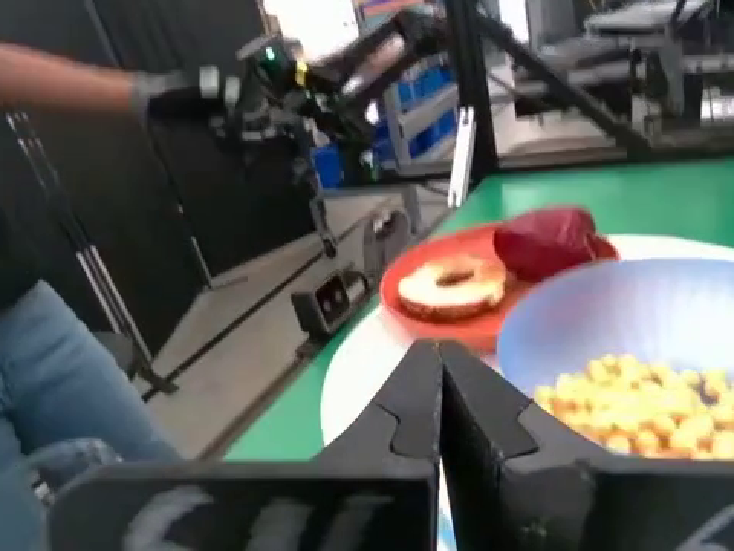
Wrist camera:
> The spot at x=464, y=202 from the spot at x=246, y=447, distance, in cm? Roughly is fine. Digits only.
46
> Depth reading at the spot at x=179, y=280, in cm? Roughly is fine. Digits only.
243
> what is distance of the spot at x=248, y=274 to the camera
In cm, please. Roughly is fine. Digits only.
270
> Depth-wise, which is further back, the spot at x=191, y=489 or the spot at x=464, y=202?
spot at x=464, y=202
